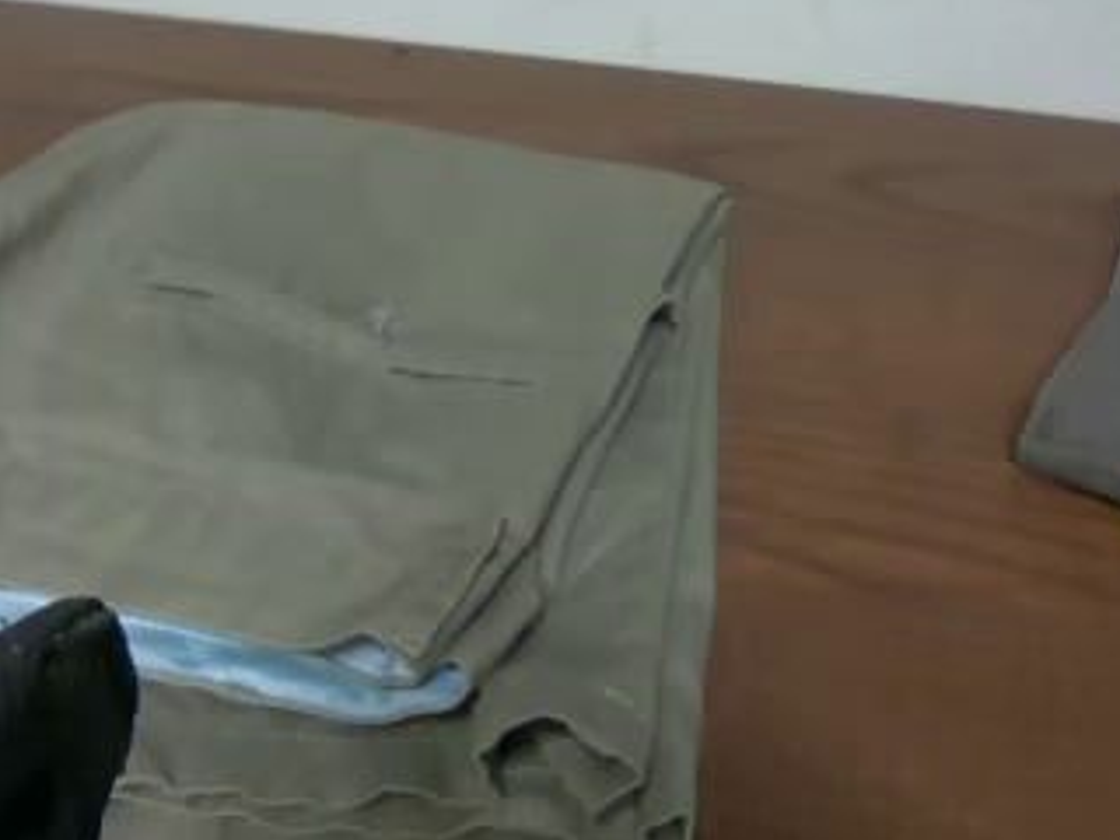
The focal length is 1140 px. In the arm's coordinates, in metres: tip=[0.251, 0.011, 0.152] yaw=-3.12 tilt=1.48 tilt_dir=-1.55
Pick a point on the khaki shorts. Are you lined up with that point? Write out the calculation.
Khaki shorts: at (680, 817)
Spot straight below the gripper: below the picture
Offset right in the picture: about 0.019 m
Offset up in the picture: about 0.084 m
Picture right, in the arm's axes = (cos(yaw), sin(yaw)) = (cos(-3.12), sin(-3.12)) = (-1.000, -0.022)
Picture up, in the arm's axes = (-sin(yaw), cos(yaw)) = (0.022, -1.000)
Move = offset right * picture right + offset up * picture up = 0.019 * (-1.000, -0.022) + 0.084 * (0.022, -1.000) = (-0.017, -0.084) m
Goal = tip + move = (0.251, 0.011) + (-0.017, -0.084) = (0.234, -0.073) m
Length of the move = sqrt((-0.017)^2 + (-0.084)^2) = 0.086 m
Lined up (within 0.02 m)? 0.086 >= 0.02, so no
